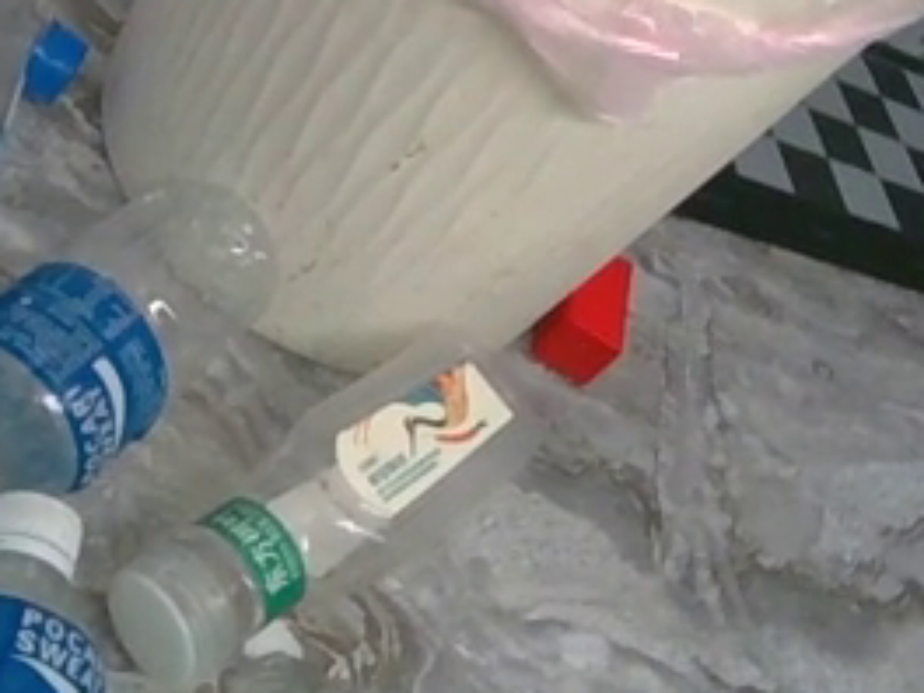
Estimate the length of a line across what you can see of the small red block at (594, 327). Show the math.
Actual size ≈ 5.2 cm
Opposite edges: (548, 367), (633, 294)
Size in the image = √((633 − 548)² + (367 − 294)²) = 112 px
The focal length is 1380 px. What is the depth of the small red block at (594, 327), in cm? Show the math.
Distance from the camera = focal length × actual size ÷ size in the image = 1380 × 5.2 ÷ 112 = 64.1 cm
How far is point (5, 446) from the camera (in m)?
0.404
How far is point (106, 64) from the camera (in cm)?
58.0
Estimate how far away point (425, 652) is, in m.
0.483
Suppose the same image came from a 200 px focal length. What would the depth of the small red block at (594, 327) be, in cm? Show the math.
Distance from the camera = focal length × actual size ÷ size in the image = 200 × 5.2 ÷ 112 = 9.3 cm
